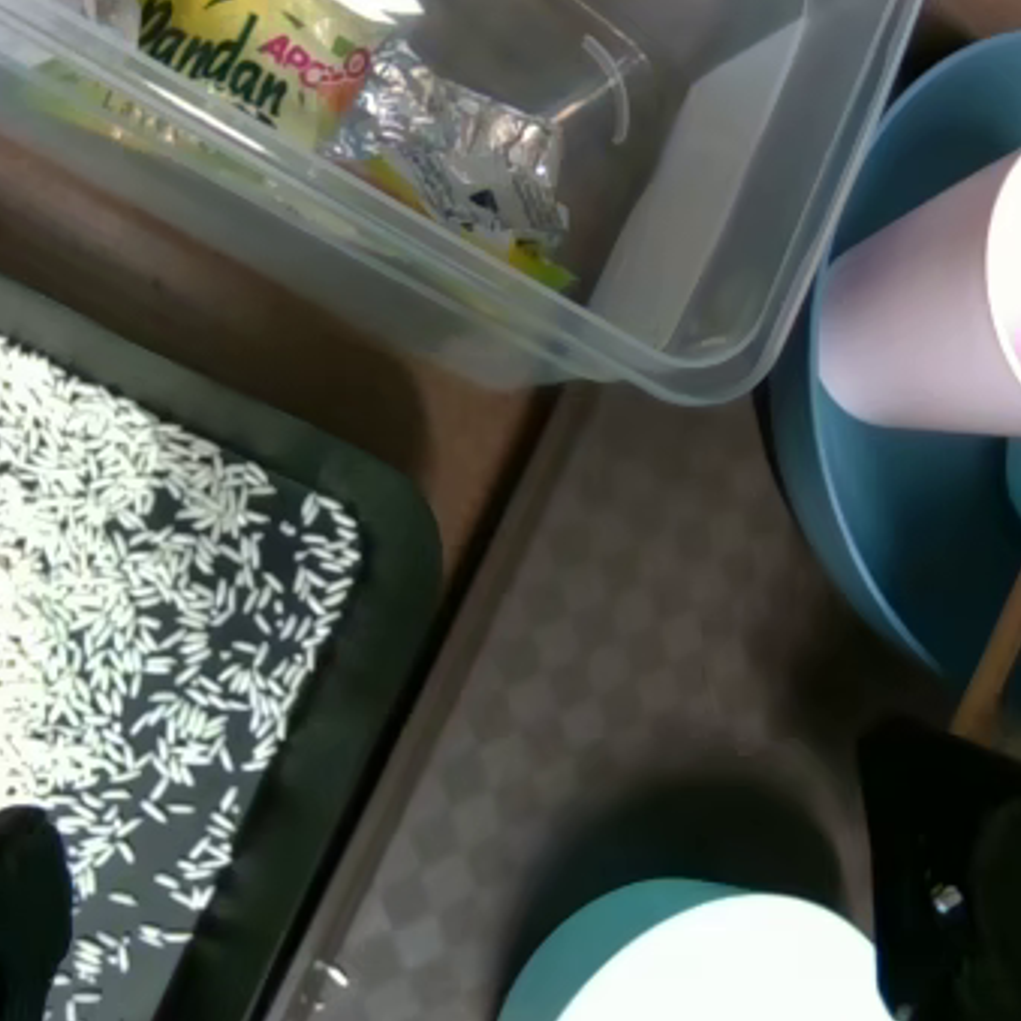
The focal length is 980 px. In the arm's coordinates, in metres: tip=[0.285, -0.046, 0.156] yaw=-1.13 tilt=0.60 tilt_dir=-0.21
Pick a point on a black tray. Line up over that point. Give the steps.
Black tray: pixel (317, 778)
Going straight down, the gripper lands at: (264, 650)
Gap right in the picture ≈ 0.013 m
Gap up in the picture ≈ -0.033 m
Picture right, in the arm's axes = (cos(yaw), sin(yaw)) = (cos(-1.13), sin(-1.13)) = (0.427, -0.904)
Picture up, in the arm's axes = (-sin(yaw), cos(yaw)) = (0.904, 0.427)
Move = gap right × picture right + gap up × picture up = 0.013 × (0.427, -0.904) + (-0.033) × (0.904, 0.427) = (-0.024, -0.026) m
Target = tip + move = (0.285, -0.046) + (-0.024, -0.026) = (0.261, -0.072) m
Distance to move = √((-0.024)² + (-0.026)²) = 0.035 m
Lined up to begin with (within 0.02 m)? 0.035 ≥ 0.02, so no
